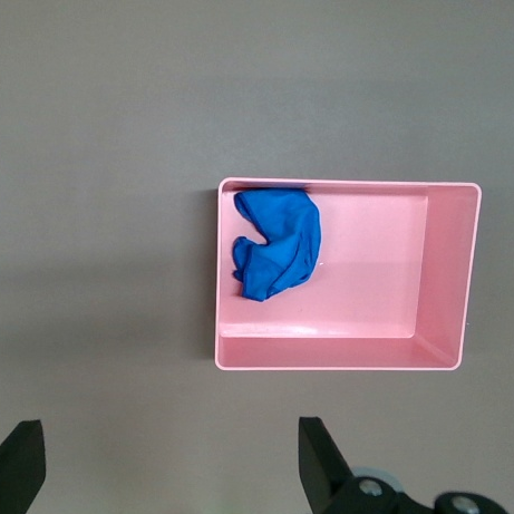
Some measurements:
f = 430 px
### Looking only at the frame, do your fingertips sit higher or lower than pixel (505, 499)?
In the frame, the fingertips appear higher than pixel (505, 499).

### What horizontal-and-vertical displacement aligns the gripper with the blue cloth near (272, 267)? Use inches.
Before approaching the blue cloth, the arm must first move 4.5 in right and 0.5 in up.

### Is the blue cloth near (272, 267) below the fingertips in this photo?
No.

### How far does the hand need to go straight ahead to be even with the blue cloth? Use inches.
Depth-wise, along the approach, the blue cloth lies in front of the fingers by 16.7 in.

